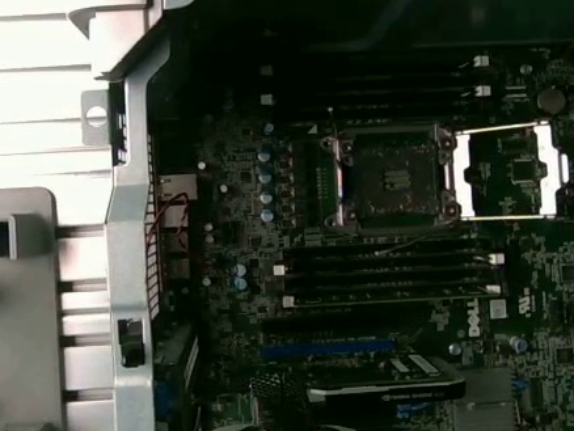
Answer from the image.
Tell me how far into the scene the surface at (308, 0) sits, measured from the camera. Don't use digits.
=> twenty-five centimetres
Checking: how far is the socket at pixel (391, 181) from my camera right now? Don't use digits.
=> thirty-seven centimetres
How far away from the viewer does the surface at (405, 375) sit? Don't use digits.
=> thirty-one centimetres
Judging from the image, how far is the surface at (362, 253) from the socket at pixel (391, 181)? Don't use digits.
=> five centimetres
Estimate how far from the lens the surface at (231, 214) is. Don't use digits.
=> thirty-six centimetres
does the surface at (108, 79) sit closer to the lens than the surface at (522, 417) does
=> yes
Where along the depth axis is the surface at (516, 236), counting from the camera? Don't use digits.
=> thirty-eight centimetres
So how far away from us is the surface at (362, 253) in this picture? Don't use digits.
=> thirty-seven centimetres
